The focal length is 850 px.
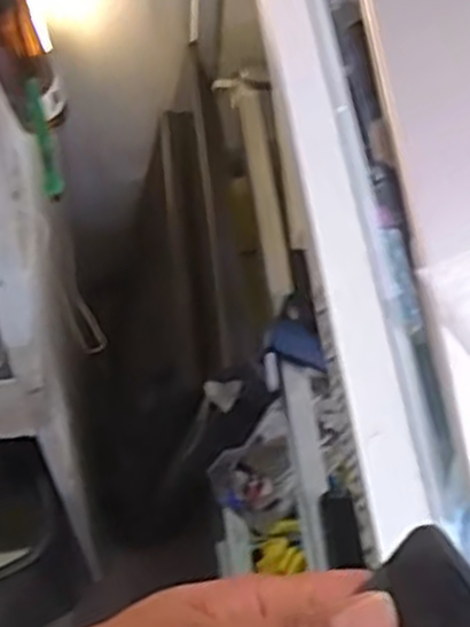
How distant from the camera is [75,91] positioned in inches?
42.63

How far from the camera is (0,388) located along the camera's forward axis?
0.694 meters

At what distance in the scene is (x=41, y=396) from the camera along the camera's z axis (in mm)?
719

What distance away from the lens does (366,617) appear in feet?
0.893

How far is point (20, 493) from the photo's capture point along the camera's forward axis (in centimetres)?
102.7

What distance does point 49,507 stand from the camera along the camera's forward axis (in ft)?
3.369

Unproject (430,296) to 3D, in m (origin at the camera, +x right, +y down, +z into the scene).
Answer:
(0.094, -0.009, 0.411)

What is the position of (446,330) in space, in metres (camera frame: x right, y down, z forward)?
(0.101, 0.008, 0.406)

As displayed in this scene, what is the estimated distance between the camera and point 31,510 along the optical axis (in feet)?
3.369

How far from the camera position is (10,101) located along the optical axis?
1.789 ft

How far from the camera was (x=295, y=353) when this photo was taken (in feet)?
3.262

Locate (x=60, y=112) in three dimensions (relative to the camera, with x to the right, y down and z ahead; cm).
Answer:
(-11.9, -13.7, 57.1)
